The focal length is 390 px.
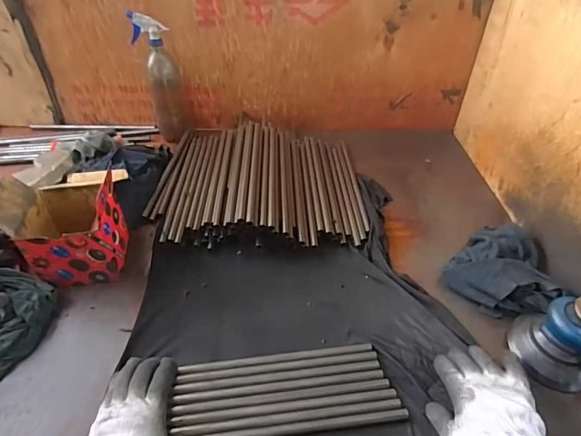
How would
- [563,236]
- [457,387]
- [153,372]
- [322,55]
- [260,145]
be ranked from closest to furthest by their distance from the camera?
[457,387] → [153,372] → [563,236] → [260,145] → [322,55]

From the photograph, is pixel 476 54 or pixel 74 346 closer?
pixel 74 346

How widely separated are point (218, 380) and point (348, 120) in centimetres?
75.7

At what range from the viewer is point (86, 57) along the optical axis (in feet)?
3.20

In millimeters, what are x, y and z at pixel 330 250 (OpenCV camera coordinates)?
(75, 60, 732)

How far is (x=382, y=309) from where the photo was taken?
2.088 feet

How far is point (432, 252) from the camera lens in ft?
2.40

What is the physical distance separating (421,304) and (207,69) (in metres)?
0.75

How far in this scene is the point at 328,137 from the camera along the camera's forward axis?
1.01 m

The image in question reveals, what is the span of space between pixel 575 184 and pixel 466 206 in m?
0.23

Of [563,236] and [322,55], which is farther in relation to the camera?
[322,55]

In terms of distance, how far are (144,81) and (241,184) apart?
1.542 ft

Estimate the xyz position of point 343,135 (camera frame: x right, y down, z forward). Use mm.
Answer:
(140, -218, 1029)

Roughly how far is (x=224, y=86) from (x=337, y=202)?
1.481 ft

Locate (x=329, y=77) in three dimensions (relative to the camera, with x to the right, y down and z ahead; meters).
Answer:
(0.099, -0.356, 0.990)

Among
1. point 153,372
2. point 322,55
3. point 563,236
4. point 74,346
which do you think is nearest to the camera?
point 153,372

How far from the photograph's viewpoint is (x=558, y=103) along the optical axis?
26.13 inches

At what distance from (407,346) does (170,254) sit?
0.43 meters

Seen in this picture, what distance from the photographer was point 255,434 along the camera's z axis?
19.51 inches

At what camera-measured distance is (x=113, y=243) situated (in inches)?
26.36

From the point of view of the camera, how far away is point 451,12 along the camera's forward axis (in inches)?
34.96

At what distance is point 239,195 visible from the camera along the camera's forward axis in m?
0.73
